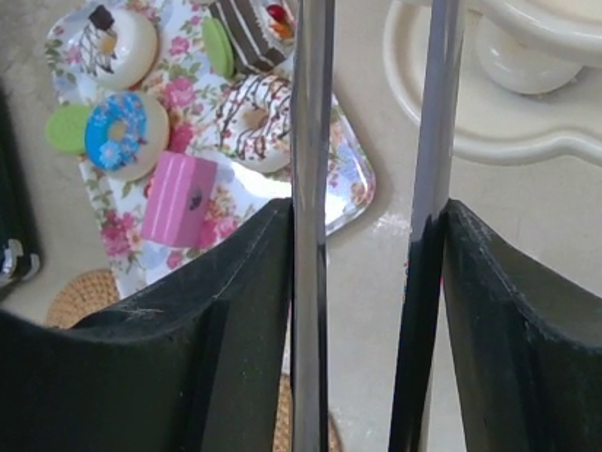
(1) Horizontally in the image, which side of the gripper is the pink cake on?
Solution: Left
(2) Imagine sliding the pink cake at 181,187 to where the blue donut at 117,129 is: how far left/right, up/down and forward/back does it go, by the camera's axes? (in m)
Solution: Left: 0.060 m, up: 0.042 m and forward: 0.031 m
